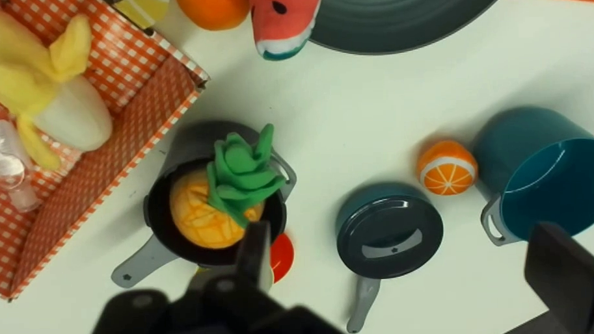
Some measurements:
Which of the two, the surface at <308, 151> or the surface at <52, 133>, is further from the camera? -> The surface at <308, 151>
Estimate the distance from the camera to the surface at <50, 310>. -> 0.540 m
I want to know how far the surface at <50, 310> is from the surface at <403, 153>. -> 0.430 m
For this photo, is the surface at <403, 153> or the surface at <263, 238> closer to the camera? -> The surface at <263, 238>
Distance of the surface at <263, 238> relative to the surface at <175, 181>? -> 0.270 m
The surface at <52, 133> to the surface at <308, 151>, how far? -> 0.225 m
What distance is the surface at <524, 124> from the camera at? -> 0.445 m
